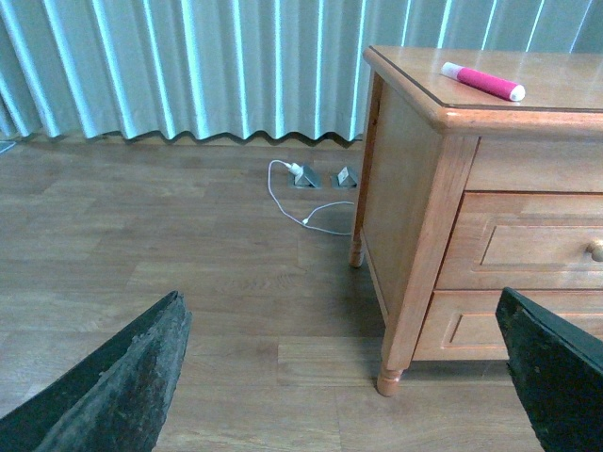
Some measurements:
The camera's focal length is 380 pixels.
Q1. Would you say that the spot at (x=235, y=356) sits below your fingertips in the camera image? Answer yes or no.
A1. Yes

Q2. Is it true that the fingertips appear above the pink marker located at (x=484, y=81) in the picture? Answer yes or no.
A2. No

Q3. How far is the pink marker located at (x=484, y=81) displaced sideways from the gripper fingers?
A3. Right: 19.5 cm

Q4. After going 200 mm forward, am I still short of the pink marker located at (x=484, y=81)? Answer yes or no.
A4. Yes

